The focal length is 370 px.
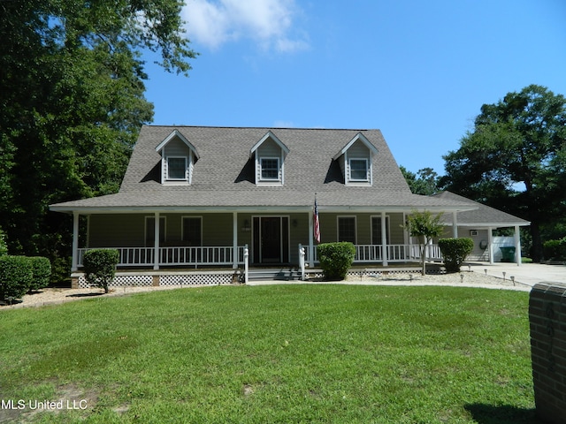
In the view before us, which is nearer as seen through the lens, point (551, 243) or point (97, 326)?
point (97, 326)

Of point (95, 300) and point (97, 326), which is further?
point (95, 300)

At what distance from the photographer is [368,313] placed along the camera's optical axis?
7777 millimetres

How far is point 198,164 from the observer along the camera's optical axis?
18453 mm

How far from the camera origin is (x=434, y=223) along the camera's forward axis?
48.0ft

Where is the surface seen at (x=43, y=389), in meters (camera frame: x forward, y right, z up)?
(4.36, -2.86, -2.13)

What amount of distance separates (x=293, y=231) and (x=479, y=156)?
26592 millimetres

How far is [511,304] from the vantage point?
28.1 ft

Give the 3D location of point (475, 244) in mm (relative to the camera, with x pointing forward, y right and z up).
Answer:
(27172, 14304, -2400)

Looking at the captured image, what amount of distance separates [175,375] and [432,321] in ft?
15.7

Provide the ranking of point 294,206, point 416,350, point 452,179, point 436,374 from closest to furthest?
1. point 436,374
2. point 416,350
3. point 294,206
4. point 452,179

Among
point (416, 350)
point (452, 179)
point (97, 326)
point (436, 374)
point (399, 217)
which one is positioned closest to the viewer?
point (436, 374)

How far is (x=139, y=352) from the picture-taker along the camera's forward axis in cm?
557

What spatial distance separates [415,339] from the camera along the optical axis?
590 centimetres

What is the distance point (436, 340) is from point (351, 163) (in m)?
13.6

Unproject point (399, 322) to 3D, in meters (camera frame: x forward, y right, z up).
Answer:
(6.93, 2.21, -2.10)

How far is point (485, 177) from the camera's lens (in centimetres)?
3653

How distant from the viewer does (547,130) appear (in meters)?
34.8

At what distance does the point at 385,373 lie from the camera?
15.0 ft

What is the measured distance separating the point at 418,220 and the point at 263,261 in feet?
23.7

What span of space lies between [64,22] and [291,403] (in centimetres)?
1873

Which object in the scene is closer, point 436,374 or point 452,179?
point 436,374

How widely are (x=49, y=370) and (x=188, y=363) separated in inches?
73.9
